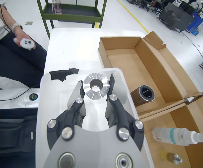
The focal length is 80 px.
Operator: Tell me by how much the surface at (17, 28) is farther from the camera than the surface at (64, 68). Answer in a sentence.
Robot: In this image, the surface at (17, 28) is behind the surface at (64, 68) by roughly 8.6 centimeters.
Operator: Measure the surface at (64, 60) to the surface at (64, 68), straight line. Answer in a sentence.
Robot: From the surface at (64, 60) to the surface at (64, 68) it is 3.9 centimeters.
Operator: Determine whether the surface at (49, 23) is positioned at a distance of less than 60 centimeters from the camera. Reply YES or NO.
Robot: NO
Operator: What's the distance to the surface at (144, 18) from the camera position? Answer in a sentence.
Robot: From where the picture was taken, the surface at (144, 18) is about 224.6 centimeters away.
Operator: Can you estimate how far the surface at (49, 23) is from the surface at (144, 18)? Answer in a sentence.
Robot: Measured point to point, the surface at (144, 18) and the surface at (49, 23) are 270.7 centimeters apart.
